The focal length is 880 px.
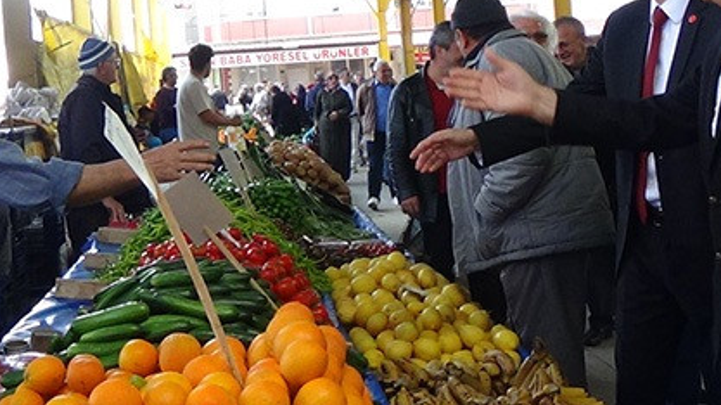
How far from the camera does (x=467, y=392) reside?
264 centimetres

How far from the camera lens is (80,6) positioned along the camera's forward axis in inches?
474

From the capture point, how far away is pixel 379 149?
1151 centimetres

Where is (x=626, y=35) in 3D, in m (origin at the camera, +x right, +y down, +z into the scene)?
(0.86, -0.54, 2.79)

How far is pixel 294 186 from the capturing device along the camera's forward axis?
614 centimetres

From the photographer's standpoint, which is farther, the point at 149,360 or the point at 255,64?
the point at 255,64

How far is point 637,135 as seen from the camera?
2.32 meters

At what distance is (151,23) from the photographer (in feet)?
74.0

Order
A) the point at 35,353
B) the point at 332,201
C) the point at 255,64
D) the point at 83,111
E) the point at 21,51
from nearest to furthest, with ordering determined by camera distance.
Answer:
1. the point at 35,353
2. the point at 83,111
3. the point at 332,201
4. the point at 21,51
5. the point at 255,64

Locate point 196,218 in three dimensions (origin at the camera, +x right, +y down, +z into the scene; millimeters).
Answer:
(-402, 40, 2170)

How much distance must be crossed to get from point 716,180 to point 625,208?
78cm

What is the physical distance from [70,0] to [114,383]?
11.7 meters

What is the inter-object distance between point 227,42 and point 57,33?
2674 cm

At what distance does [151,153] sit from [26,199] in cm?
38

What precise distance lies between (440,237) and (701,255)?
2867 millimetres

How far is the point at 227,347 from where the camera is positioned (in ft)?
5.13

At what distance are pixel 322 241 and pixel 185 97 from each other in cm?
279

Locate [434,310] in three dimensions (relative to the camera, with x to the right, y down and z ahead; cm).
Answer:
(29, 42, 341)

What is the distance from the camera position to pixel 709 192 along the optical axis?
2012mm

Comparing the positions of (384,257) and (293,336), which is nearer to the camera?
(293,336)

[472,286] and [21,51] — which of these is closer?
[472,286]

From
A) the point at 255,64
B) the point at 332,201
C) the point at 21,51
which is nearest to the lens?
the point at 332,201

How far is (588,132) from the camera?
7.38 ft
